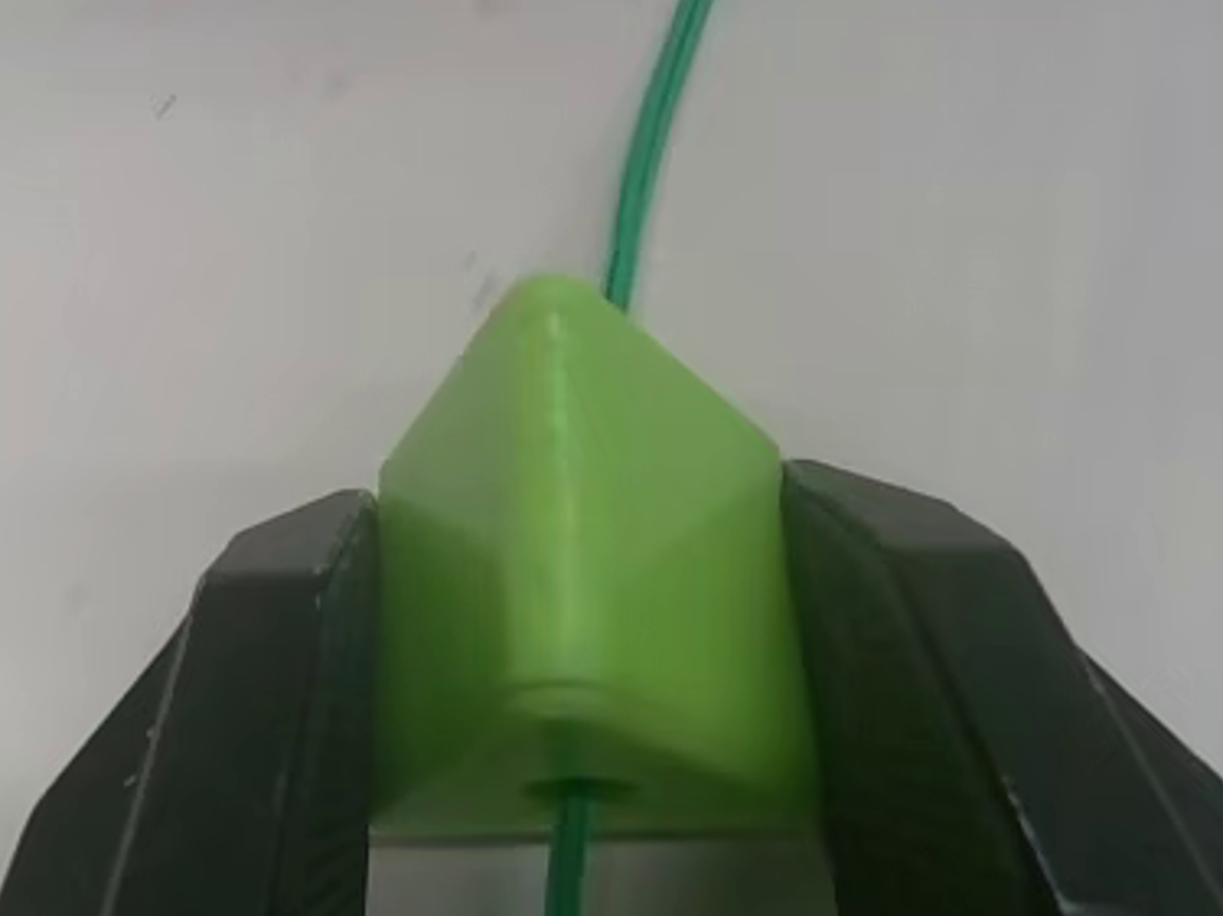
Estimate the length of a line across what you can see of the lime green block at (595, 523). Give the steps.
True size ≈ 3.2 cm
Endpoints: (595, 295), (595, 783)
Size in the image = 783 − 295 = 488 px
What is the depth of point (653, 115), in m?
0.126
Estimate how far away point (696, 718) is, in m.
0.075
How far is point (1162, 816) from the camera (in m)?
0.061
